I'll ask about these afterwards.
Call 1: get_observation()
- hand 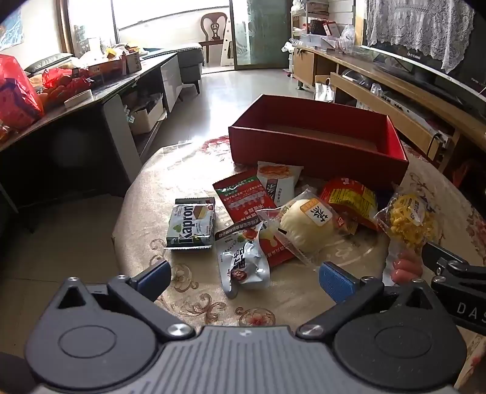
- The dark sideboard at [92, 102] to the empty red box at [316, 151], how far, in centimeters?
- 48.7 cm
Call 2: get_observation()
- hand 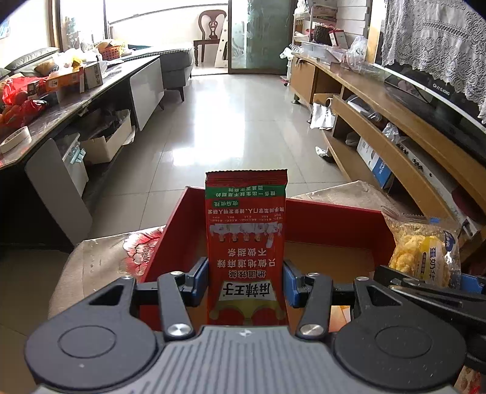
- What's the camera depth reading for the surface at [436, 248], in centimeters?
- 11.9 cm
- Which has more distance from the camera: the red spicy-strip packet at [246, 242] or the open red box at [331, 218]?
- the open red box
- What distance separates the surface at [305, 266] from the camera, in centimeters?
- 26.7 cm
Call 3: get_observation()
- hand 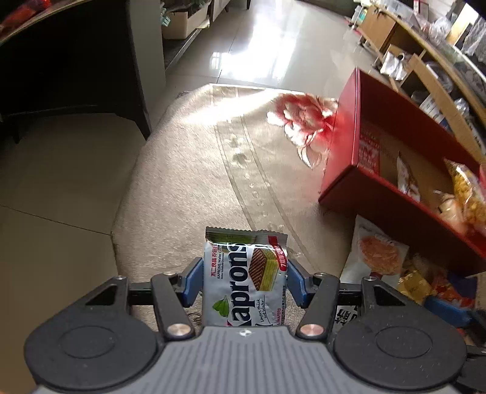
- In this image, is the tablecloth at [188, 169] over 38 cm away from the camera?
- no
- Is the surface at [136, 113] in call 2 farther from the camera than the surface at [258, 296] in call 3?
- yes
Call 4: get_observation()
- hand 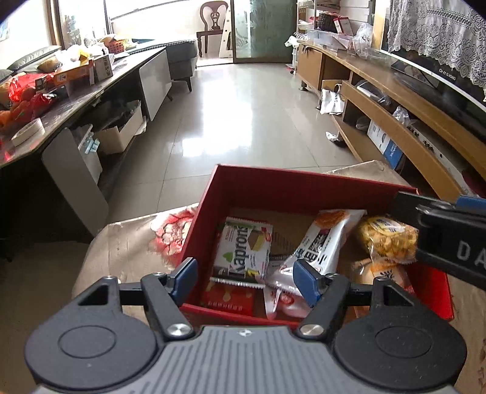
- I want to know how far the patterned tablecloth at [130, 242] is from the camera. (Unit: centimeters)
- 27.7 cm
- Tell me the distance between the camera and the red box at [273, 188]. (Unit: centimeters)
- 28.2 cm
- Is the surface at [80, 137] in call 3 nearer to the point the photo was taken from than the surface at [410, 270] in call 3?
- no
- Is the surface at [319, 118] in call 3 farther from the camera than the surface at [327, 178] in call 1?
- no
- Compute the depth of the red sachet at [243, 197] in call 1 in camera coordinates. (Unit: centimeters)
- 27.9 cm
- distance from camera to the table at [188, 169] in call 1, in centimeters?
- 36.8 cm
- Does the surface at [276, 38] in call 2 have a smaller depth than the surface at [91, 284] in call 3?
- no
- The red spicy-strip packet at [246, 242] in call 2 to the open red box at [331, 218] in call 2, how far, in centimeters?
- 15.7 cm
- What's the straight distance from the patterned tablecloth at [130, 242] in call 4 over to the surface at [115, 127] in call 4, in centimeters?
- 53.1 cm
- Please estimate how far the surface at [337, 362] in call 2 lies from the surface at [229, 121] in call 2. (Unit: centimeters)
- 126.4 cm
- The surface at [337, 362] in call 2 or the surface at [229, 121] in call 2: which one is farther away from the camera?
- the surface at [229, 121] in call 2
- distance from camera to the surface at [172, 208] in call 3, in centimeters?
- 18.6 cm
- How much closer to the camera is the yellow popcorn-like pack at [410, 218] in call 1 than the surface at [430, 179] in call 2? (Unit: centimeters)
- 15.1 cm
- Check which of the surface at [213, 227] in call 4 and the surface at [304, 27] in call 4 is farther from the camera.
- the surface at [304, 27] in call 4
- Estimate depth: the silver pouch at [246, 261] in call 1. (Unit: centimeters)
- 22.2 cm
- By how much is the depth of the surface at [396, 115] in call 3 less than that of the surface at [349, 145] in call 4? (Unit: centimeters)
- 46.8 cm
